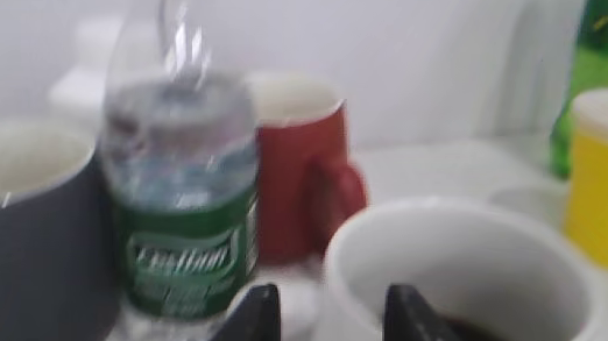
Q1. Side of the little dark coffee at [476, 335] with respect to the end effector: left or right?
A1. right

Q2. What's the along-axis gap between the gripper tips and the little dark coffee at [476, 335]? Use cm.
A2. 7.9 cm

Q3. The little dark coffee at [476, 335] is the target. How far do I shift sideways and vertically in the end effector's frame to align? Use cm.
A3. 5.6 cm right, 6.2 cm down

